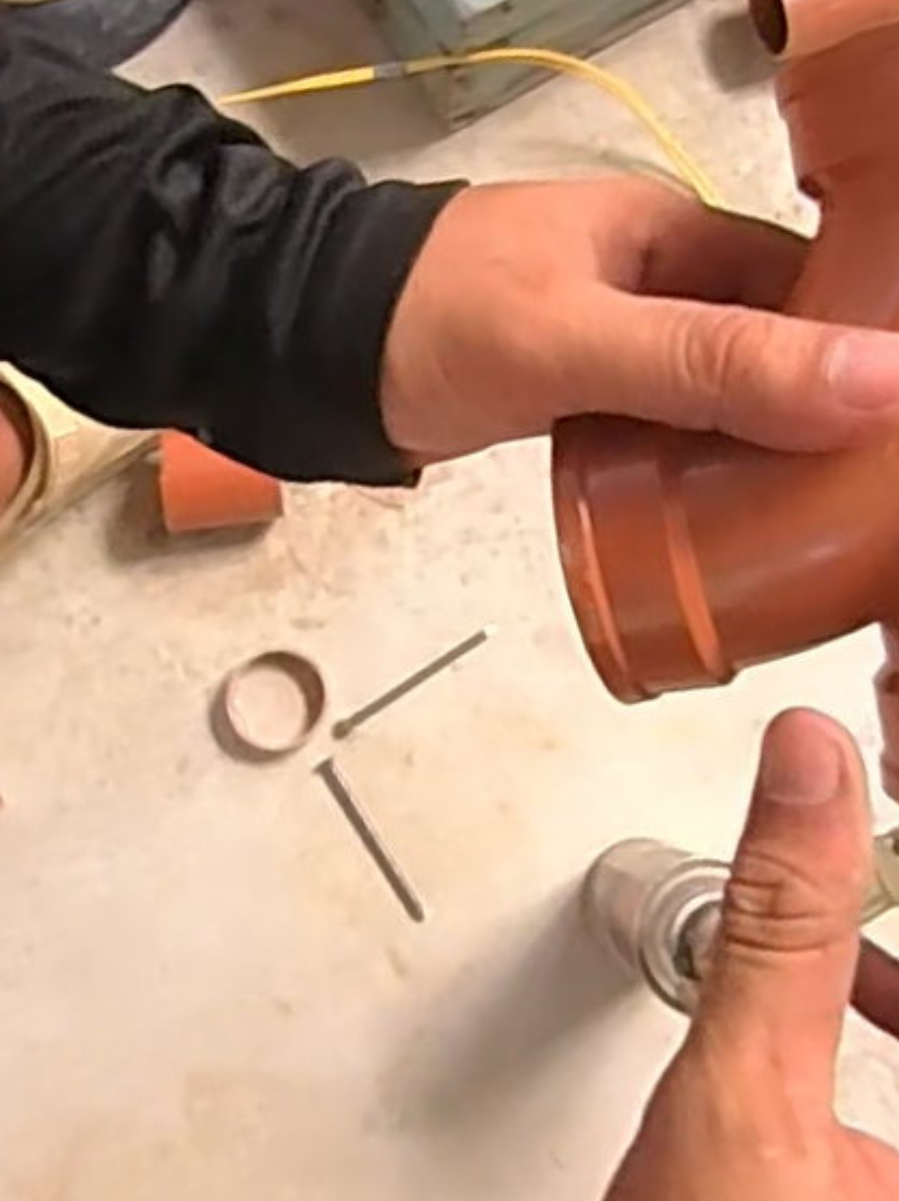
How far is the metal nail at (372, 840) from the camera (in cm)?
74.5
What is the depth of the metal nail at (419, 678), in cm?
76.5
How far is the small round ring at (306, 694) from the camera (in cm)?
75.1
